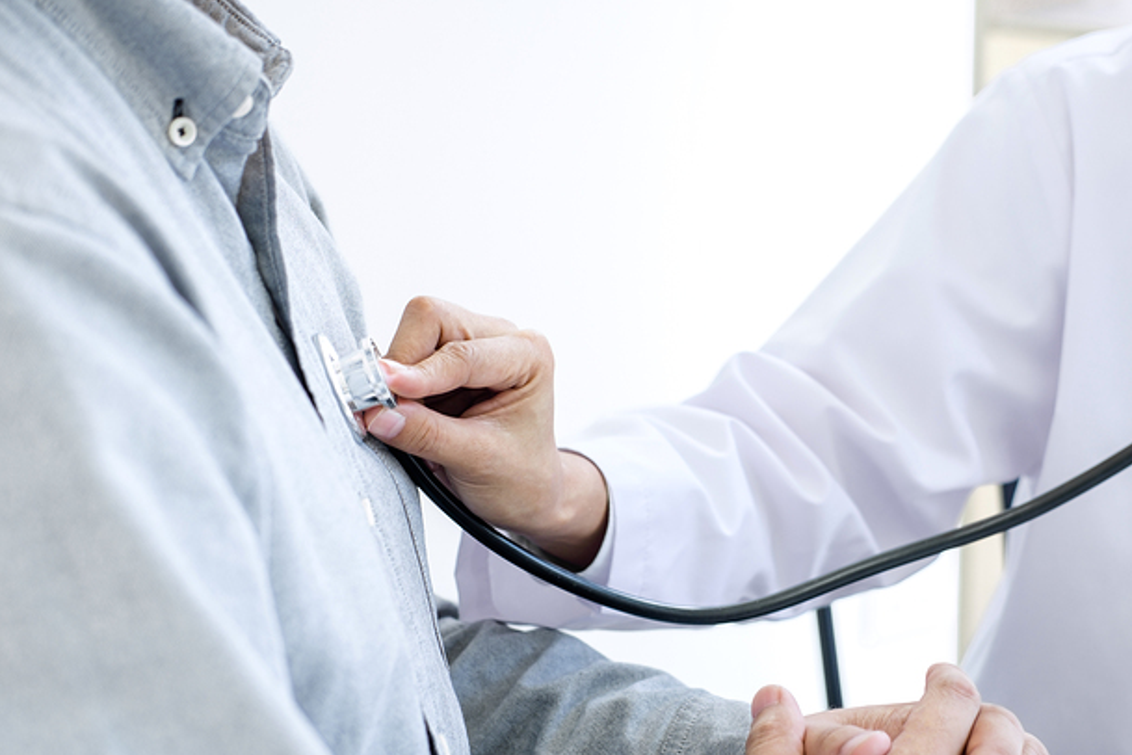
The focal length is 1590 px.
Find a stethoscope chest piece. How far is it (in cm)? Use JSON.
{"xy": [355, 378], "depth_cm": 62.8}
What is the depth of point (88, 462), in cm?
41.1
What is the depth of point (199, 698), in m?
0.42
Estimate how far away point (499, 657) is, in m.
0.82
